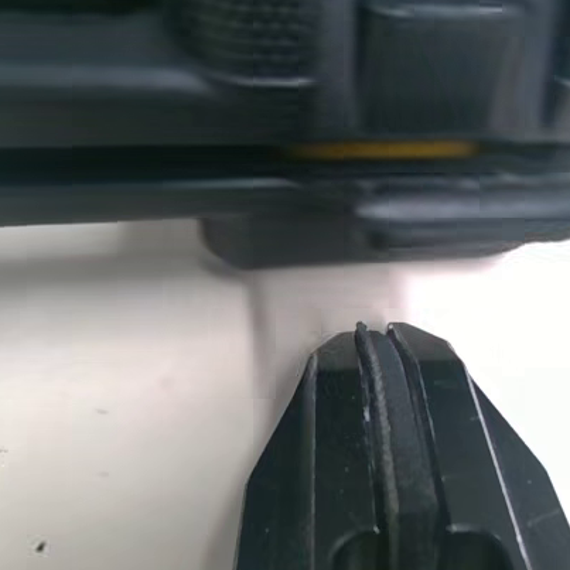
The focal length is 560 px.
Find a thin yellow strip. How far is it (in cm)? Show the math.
Pixel: (378, 149)
Opposite edges: (292, 152), (477, 148)
Apparent span = √((477 - 292)² + (152 - 148)²) = 185 px
Actual span ≈ 2.4 cm
Depth = focal length × actual span / apparent span = 560 × 2.4 / 185 = 7.3 cm
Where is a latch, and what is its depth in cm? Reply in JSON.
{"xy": [463, 208], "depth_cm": 7.5}
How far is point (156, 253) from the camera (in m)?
0.103
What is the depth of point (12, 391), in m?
0.089
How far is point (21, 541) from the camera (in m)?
0.079
